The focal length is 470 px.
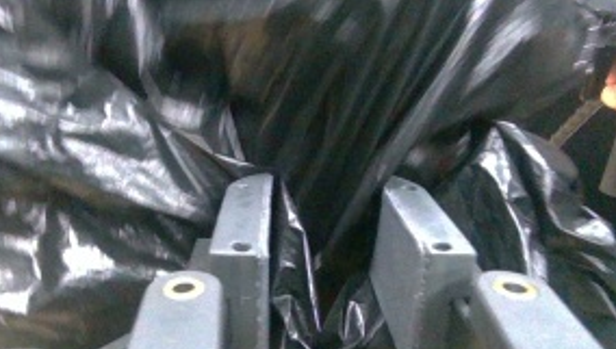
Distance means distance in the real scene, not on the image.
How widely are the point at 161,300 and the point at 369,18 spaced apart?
6.5 cm

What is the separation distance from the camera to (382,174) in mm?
102

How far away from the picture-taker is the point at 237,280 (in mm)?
78

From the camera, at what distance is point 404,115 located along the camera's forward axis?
10.3 cm

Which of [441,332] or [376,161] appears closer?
[441,332]

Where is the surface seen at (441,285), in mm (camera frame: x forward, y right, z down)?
(79, 22, 18)

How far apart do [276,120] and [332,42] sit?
23mm

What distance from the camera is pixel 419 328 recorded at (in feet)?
0.27

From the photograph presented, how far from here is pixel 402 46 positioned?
96 mm

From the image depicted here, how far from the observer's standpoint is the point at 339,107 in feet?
0.33

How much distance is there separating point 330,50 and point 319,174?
0.03 m

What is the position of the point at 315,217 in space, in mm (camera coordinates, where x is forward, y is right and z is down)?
(114, 2, 11)

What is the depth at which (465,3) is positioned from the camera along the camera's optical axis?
98 millimetres

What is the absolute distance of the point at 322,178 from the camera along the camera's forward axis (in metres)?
0.11

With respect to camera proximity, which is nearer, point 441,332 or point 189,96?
point 441,332

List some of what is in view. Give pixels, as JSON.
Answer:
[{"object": "bag", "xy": [139, 124]}]
